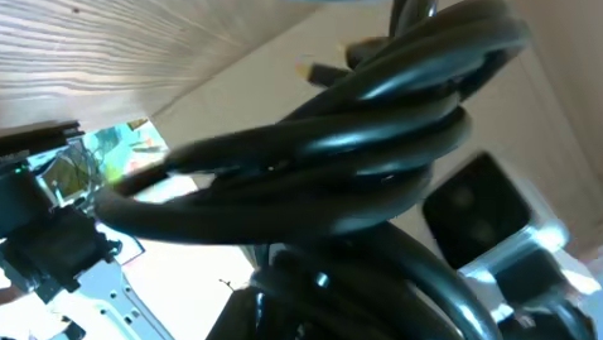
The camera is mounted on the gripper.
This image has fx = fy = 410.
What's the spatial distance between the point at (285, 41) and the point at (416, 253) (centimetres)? 84
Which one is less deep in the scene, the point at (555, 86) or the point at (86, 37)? point at (86, 37)
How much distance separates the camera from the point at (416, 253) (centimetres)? 8
